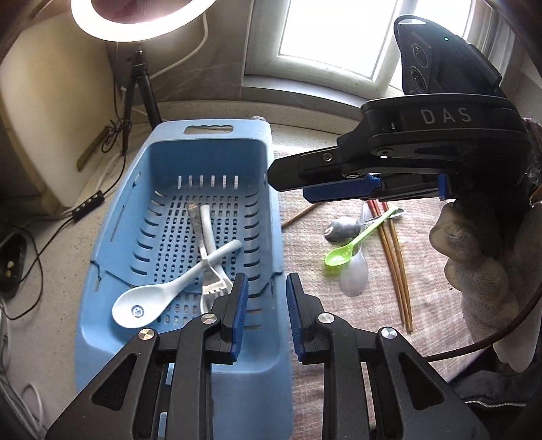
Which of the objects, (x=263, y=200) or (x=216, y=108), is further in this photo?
(x=216, y=108)

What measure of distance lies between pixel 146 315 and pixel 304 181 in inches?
7.80

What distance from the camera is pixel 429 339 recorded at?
181 mm

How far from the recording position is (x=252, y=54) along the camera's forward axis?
39.0cm

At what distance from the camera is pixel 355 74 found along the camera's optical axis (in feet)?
1.447

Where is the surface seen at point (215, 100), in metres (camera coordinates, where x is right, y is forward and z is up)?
(-0.116, 0.396, 0.276)

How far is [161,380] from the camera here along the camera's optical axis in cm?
5.4

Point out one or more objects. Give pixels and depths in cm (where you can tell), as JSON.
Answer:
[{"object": "pink cloth", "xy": [434, 270], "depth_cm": 24.2}, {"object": "green plastic spoon", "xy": [342, 255], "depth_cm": 22.8}, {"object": "metal fork", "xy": [213, 281], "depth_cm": 20.7}, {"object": "clear plastic spoon", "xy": [356, 274]}, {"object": "white ceramic spoon", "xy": [152, 298], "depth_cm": 18.8}, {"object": "tripod", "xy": [149, 100], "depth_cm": 26.2}]

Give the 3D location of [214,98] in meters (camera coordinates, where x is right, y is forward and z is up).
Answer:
(-0.117, 0.392, 0.279)

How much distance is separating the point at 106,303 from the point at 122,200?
0.363 feet

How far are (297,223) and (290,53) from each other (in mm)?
476

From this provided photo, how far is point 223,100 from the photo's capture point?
39.8 centimetres

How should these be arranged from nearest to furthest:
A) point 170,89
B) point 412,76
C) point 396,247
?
point 412,76
point 396,247
point 170,89

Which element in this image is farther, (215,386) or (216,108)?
(216,108)

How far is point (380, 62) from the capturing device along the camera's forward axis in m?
0.391

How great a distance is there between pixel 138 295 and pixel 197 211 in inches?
5.26

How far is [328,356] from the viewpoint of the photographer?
2.62 inches

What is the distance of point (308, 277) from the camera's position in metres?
0.215
